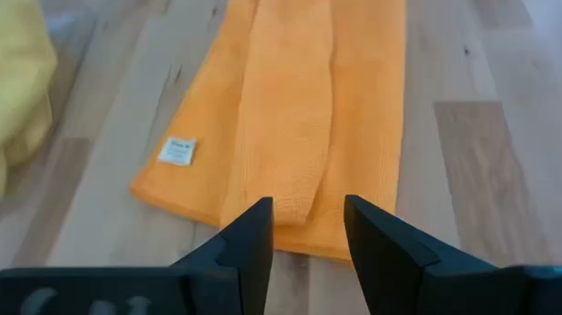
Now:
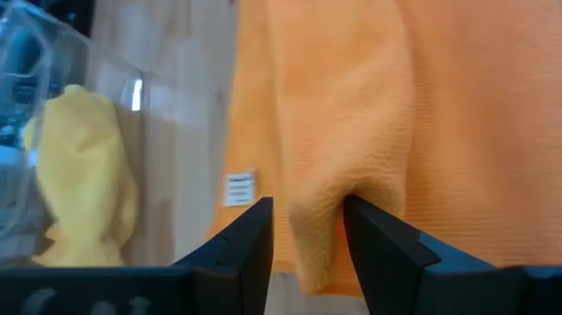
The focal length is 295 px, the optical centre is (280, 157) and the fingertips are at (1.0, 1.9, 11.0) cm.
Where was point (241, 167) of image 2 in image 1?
[185, 135]
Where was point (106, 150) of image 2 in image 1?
[38, 68]
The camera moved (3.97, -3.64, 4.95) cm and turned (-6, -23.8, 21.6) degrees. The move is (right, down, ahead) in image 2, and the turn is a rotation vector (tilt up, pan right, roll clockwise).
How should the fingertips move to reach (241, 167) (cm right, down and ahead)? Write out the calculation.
In image 1: (185, 135)
Lens distortion: small
Corrected for the turn = (185, 135) rotated by (6, 23.8, -21.6) degrees = (301, 118)
Shift in x = 301 - 241 = 60 px
Pixels from centre = 301 - 280 = 21 px
Depth = (focal length · move right - pixels from centre · move ahead) / shift = (295 · 3.97 - 21 · 4.95) / 60 = (1171.15 - 103.95) / 60 = 1067.2 / 60 = 17.8 cm
Right of the camera = (x - centre x) · depth / focal length = (241 - 280) · 17.8 / 295 = -2.4 cm
Down from the camera = (y - centre y) · depth / focal length = (167 - 157) · 17.8 / 295 = 0.6 cm
From the fingertips = (right, down, depth) - fingertips = (-2.4, 0.6, 17.8) - (1.0, 1.9, 11.0) = (-3.4, -1.3, 6.8) cm
Between the fingers? no
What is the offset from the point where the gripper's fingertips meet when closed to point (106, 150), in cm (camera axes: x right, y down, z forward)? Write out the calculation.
In image 1: (38, 68)
Lens distortion: small
Corrected for the turn = (38, 68) rotated by (6, 23.8, -21.6) degrees = (177, 114)
Shift in x = 177 - 106 = 71 px
Pixels from centre = 177 - 280 = -103 px
Depth = (focal length · move right - pixels from centre · move ahead) / shift = (295 · 3.97 - (-103) · 4.95) / 71 = (1171.15 - (-509.85)) / 71 = 1681 / 71 = 23.7 cm
Right of the camera = (x - centre x) · depth / focal length = (106 - 280) · 23.7 / 295 = -14.0 cm
Down from the camera = (y - centre y) · depth / focal length = (150 - 157) · 23.7 / 295 = -0.6 cm
From the fingertips = (right, down, depth) - fingertips = (-14.0, -0.6, 23.7) - (1.0, 1.9, 11.0) = (-15.0, -2.5, 12.7) cm
Between the fingers? no
